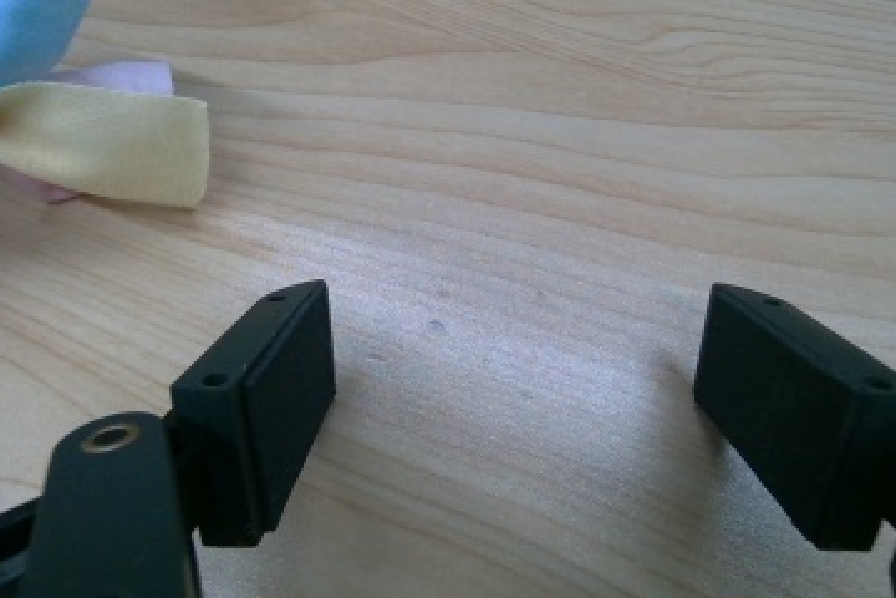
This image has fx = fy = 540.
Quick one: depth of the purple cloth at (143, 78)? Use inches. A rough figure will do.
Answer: Around 4 inches
